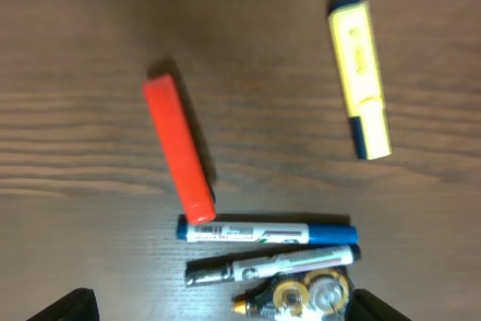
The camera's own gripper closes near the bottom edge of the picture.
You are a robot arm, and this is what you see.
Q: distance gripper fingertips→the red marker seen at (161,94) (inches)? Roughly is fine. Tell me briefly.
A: Something like 7 inches.
